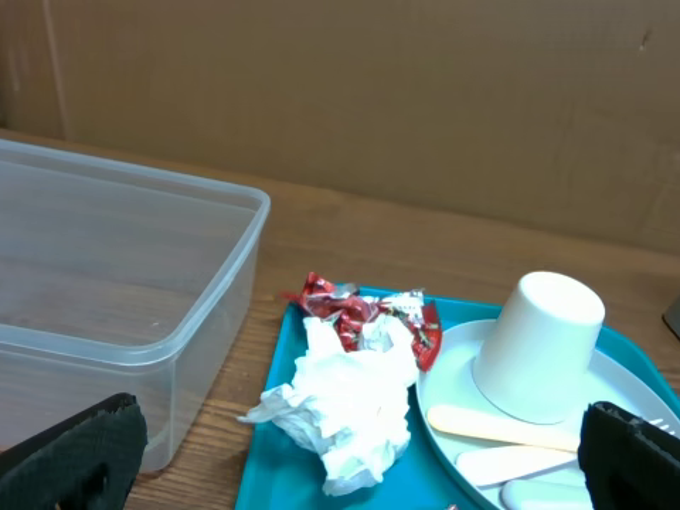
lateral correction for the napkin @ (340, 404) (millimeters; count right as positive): -12
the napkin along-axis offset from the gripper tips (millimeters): 115
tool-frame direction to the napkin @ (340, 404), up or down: down
